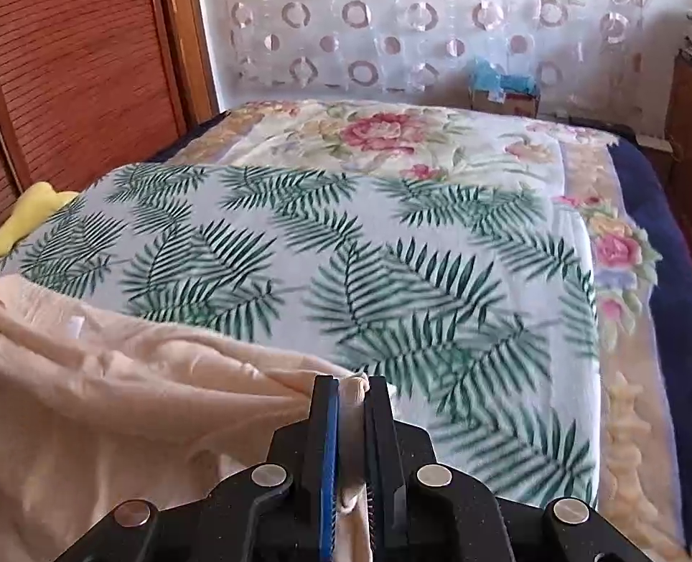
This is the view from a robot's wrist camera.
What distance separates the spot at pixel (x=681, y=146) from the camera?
Maybe 5 feet.
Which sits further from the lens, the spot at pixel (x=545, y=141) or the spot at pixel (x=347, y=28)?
Probably the spot at pixel (x=347, y=28).
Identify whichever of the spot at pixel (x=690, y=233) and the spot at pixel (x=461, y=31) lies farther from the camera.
The spot at pixel (x=461, y=31) is deeper.
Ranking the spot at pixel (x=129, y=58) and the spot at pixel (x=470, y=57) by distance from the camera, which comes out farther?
Probably the spot at pixel (x=470, y=57).
